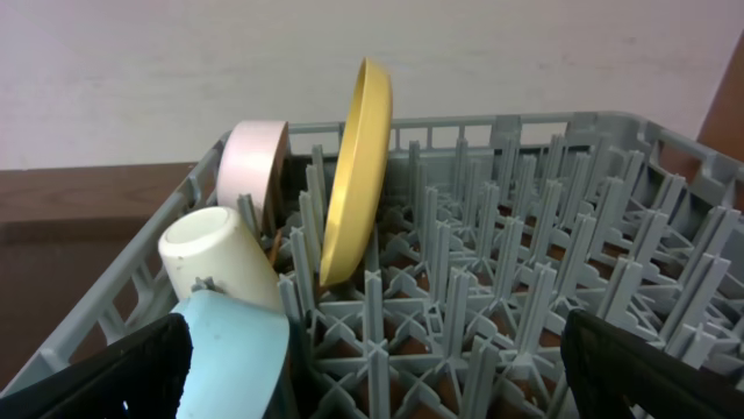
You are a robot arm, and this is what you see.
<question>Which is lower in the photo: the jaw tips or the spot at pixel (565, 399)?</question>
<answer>In the photo, the spot at pixel (565, 399) appears lower than the jaw tips.</answer>
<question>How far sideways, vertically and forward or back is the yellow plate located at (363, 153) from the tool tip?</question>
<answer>0.4 cm left, 0.8 cm up and 14.4 cm forward, gripper frame.</answer>
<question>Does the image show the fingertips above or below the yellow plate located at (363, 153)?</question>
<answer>In the image, the fingertips are below the yellow plate located at (363, 153).</answer>
